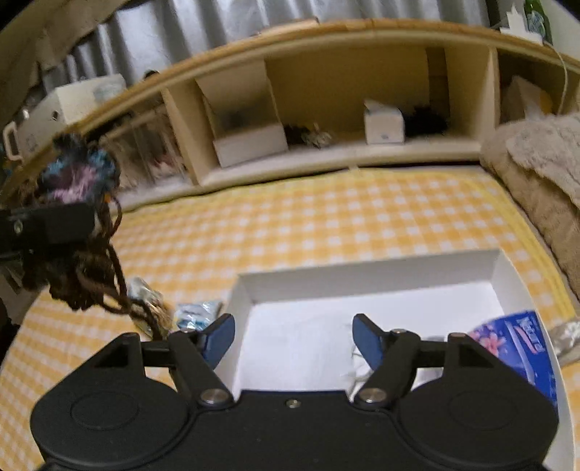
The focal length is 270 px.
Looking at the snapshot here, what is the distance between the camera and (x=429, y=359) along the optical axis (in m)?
0.082

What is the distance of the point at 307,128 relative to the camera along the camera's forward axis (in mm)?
657

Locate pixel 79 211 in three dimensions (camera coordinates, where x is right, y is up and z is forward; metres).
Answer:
(-0.075, 0.014, 0.070)

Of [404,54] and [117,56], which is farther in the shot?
[117,56]

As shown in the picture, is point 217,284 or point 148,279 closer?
point 217,284

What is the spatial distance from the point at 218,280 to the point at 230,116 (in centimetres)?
51.4

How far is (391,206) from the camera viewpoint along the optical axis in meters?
0.416

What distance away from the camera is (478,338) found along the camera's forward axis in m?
0.179

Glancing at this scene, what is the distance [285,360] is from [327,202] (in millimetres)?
285

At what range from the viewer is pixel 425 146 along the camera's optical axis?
0.524 m

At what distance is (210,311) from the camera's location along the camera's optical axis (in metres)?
0.330

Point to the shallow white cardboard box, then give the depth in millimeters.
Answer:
(370, 275), 291 millimeters

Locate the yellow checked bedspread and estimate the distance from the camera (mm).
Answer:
[326,217], 429 mm

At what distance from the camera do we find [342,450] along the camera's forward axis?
0.040m

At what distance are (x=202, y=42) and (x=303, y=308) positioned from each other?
829 mm

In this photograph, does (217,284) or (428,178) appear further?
(428,178)

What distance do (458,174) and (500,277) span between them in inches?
10.99

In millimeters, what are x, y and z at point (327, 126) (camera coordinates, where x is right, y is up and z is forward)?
(89, 352, 699)

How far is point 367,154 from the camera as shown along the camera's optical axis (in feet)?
1.749

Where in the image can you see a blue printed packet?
(522, 344)
